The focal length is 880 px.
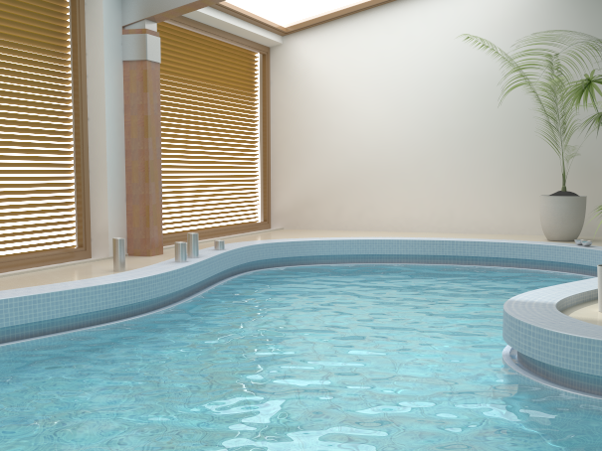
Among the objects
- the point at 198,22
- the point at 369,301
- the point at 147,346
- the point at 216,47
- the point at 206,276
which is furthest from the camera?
the point at 216,47

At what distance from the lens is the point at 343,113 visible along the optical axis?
1443cm

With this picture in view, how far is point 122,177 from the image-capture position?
33.2ft

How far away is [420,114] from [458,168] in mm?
1047

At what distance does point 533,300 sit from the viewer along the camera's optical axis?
6.11m

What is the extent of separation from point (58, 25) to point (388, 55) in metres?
5.96

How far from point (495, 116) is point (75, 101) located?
6.66 metres

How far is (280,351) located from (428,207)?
8.34m

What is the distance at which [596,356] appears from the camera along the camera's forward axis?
4.70m

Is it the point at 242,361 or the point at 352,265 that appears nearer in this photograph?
the point at 242,361

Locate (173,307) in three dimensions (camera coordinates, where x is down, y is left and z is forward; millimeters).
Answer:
(746, 1150, 8056)

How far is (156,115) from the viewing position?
1023cm

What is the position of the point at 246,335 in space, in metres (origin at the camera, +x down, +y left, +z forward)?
(0.83, 0.41, 6.67)

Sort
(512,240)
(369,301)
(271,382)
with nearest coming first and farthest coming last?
(271,382) < (369,301) < (512,240)

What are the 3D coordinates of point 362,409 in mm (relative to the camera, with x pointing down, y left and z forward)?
(962, -321, 4552)

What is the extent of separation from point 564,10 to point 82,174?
765 centimetres

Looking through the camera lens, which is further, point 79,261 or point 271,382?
point 79,261

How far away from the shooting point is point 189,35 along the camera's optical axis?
12.6 m

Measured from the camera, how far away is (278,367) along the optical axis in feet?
18.3

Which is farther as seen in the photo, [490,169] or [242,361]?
[490,169]

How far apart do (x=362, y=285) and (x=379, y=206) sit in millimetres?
4909

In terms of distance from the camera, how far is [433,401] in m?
4.70

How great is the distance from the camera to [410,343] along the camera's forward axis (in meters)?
6.32
